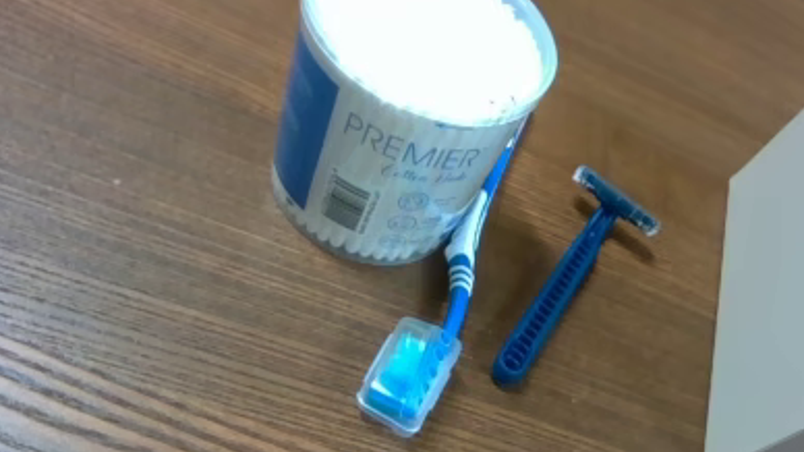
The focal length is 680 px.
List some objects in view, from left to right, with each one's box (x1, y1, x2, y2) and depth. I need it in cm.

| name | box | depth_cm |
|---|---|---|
| blue toothbrush | [356, 118, 528, 437] | 21.4 |
| blue razor | [491, 166, 659, 388] | 24.2 |

